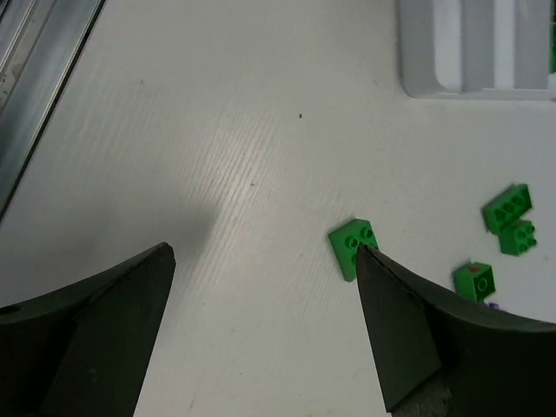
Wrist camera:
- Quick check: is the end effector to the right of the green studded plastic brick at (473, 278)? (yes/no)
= No.
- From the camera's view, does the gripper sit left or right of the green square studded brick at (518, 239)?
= left
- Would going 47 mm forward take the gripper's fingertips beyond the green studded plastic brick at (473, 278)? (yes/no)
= No.
